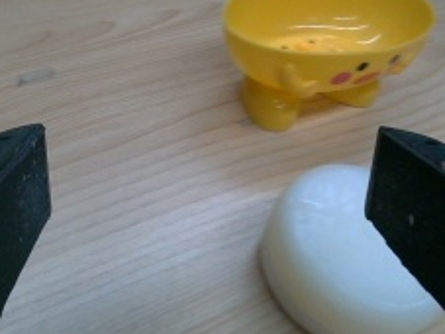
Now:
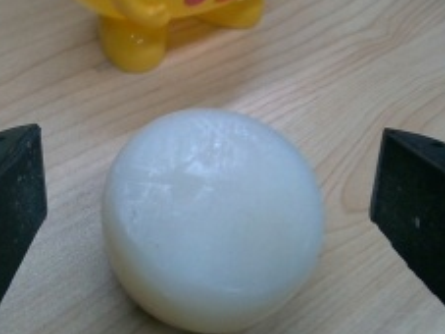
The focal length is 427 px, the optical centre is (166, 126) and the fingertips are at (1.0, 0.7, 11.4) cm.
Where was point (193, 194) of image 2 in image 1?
[350, 227]
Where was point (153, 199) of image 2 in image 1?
[322, 226]
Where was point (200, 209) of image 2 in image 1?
[359, 239]
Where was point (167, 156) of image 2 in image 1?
[328, 196]
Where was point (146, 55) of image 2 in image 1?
[284, 119]
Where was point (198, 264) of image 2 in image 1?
[362, 280]
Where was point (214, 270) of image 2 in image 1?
[376, 285]
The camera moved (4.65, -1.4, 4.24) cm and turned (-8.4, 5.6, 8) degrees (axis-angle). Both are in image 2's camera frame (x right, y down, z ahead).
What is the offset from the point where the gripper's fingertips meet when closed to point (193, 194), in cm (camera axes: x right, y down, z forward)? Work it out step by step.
Same point in image 1: (350, 227)
Lens distortion: small
With the camera's turn undone = (350, 227) rotated by (8.4, -5.6, -8) degrees = (307, 138)
Parallax in x = 307 - 193 = 114 px
Pixels from centre = 307 - 166 = 141 px
Depth = (focal length * move right - pixels from centre * move ahead) / parallax = (427 * 4.65 - 141 * 4.24) / 114 = (1985.55 - 597.84) / 114 = 1387.71 / 114 = 12.2 cm
Right of the camera = (x - centre x) * depth / focal length = (193 - 166) * 12.2 / 427 = 0.8 cm
Down from the camera = (y - centre y) * depth / focal length = (194 - 126) * 12.2 / 427 = 1.9 cm
Offset = (right, down, depth) - fingertips = (0.8, 1.9, 12.2) - (1.0, 0.7, 11.4) = (-0.2, 1.2, 0.8) cm
Between the fingers? maybe
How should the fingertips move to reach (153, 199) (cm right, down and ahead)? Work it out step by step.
Same point in image 1: (322, 226)
Lens distortion: small
With the camera's turn undone = (322, 226) rotated by (8.4, -5.6, -8) degrees = (281, 141)
Parallax in x = 281 - 153 = 128 px
Pixels from centre = 281 - 166 = 115 px
Depth = (focal length * move right - pixels from centre * move ahead) / parallax = (427 * 4.65 - 115 * 4.24) / 128 = (1985.55 - 487.6) / 128 = 1497.95 / 128 = 11.7 cm
Right of the camera = (x - centre x) * depth / focal length = (153 - 166) * 11.7 / 427 = -0.4 cm
Down from the camera = (y - centre y) * depth / focal length = (199 - 126) * 11.7 / 427 = 2.0 cm
Offset = (right, down, depth) - fingertips = (-0.4, 2.0, 11.7) - (1.0, 0.7, 11.4) = (-1.4, 1.3, 0.3) cm
Between the fingers? maybe
